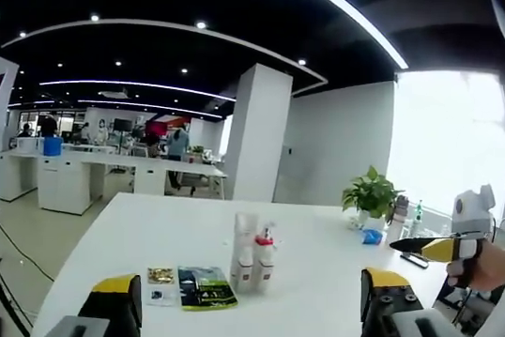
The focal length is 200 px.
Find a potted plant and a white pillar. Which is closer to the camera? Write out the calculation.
Potted plant: at (372, 193), depth ≈ 93.1 cm
White pillar: at (252, 158), depth ≈ 290.7 cm
Compare the depths: 93.1 < 290.7
Closer: potted plant
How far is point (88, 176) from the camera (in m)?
2.081
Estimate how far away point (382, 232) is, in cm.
83.8
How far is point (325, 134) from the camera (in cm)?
300.3
